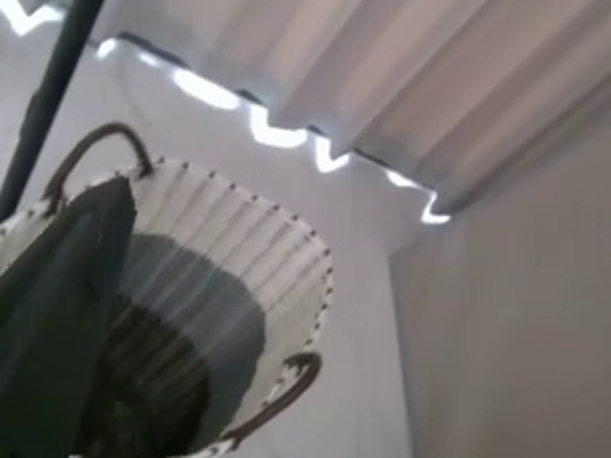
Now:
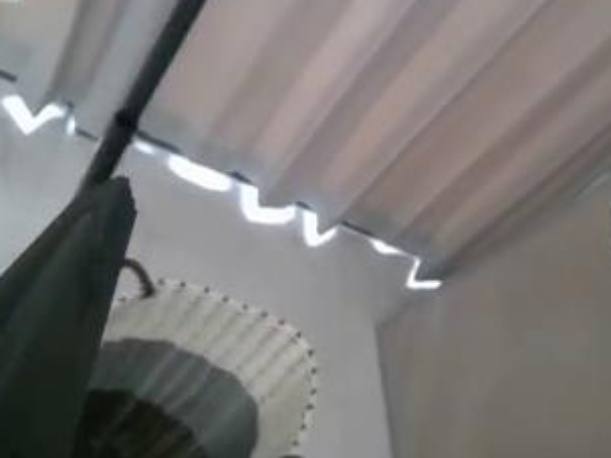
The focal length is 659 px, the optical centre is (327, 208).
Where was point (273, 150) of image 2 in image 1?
[285, 64]
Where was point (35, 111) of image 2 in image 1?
[29, 11]
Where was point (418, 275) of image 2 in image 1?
[434, 209]
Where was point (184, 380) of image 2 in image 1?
[185, 283]
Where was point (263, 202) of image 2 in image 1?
[272, 123]
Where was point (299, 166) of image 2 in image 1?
[312, 83]
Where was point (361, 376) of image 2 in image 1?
[374, 309]
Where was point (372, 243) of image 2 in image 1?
[386, 173]
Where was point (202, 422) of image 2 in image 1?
[205, 332]
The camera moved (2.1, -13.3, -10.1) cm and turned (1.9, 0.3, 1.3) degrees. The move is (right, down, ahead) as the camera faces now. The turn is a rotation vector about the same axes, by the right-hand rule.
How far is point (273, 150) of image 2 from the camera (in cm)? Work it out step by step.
In image 1: (285, 64)
Lens distortion: small
Corrected for the turn = (285, 64) rotated by (-1.9, -0.3, -1.3) degrees = (279, 88)
Shift in y = 88 - 150 = -62 px
Pixels from centre = 88 - 208 = -120 px
Depth = (focal length * move down - pixels from centre * move ahead) / shift = (659 * (-13.3) - (-120) * (-10.1)) / (-62) = (-8764.7 - 1212) / (-62) = -9976.7 / (-62) = 160.9 cm
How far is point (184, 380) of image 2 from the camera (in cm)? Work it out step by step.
In image 1: (185, 283)
Lens distortion: small
Corrected for the turn = (185, 283) rotated by (-1.9, -0.3, -1.3) degrees = (183, 309)
Shift in y = 309 - 380 = -71 px
Pixels from centre = 309 - 208 = 101 px
Depth = (focal length * move down - pixels from centre * move ahead) / shift = (659 * (-13.3) - 101 * (-10.1)) / (-71) = (-8764.7 - (-1020.1)) / (-71) = -7744.6 / (-71) = 109.1 cm
